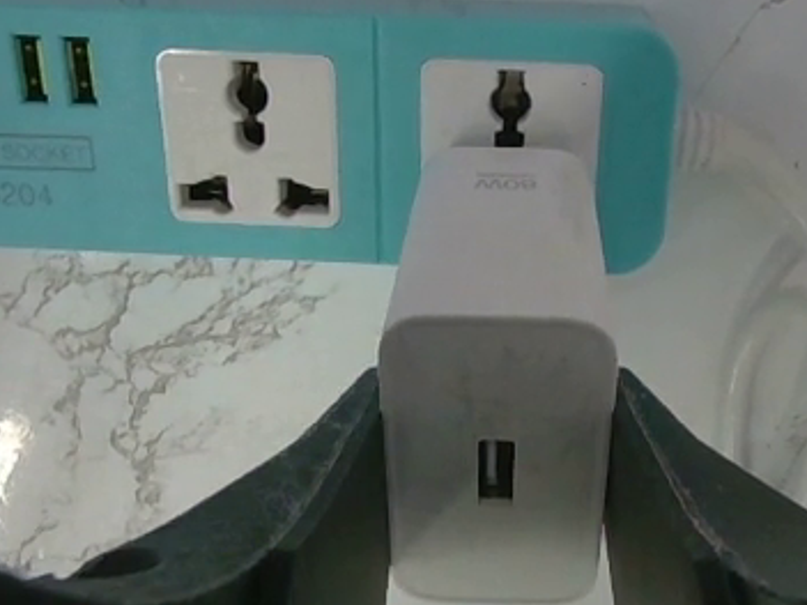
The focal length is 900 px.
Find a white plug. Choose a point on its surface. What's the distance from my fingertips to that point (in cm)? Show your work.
Where the fingertips would meet: pixel (496, 385), depth ≈ 14.9 cm
White plug: pixel (500, 366), depth ≈ 11.9 cm
Ahead = object depth - fingertip depth = 11.9 - 14.9 = -3.0 cm
Right of the fingertips ≈ 0.1 cm
Down from the fingertips ≈ -0.7 cm
Straight-line distance = √(ahead² + right² + down²) = √((-3.0)² + 0.1² + (-0.7)²) = 3.1 cm
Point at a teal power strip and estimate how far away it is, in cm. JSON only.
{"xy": [14, 125], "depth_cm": 17.2}
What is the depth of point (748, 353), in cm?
21.7
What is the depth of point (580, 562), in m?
0.13
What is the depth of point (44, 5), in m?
0.16
